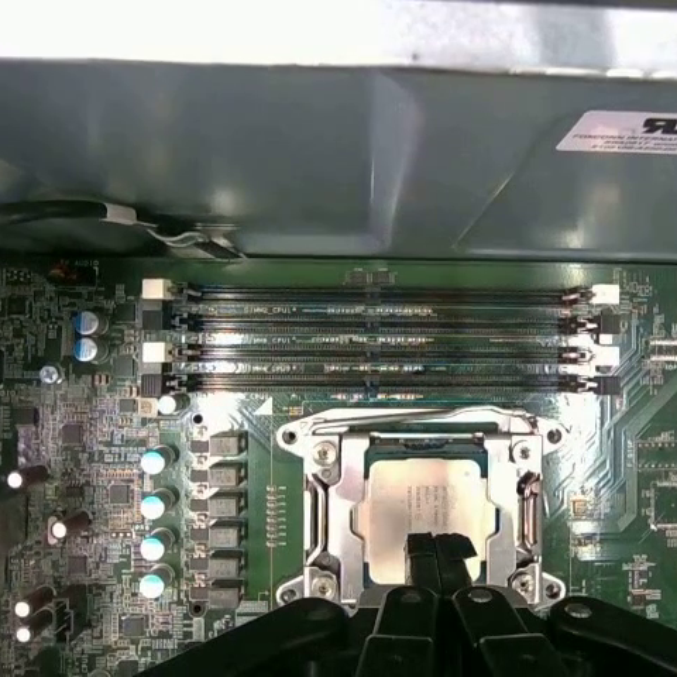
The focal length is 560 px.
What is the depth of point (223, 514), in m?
0.188
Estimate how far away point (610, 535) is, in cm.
20.3
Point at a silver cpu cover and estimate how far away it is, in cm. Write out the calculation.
Pixel: (389, 473)
Edge pixels: (305, 507), (542, 507)
Size in pixels = 542 - 305 = 237 px
Actual size ≈ 8.2 cm
Depth = focal length × actual size / size in pixels = 560 × 8.2 / 237 = 19.4 cm
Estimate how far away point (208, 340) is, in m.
0.192
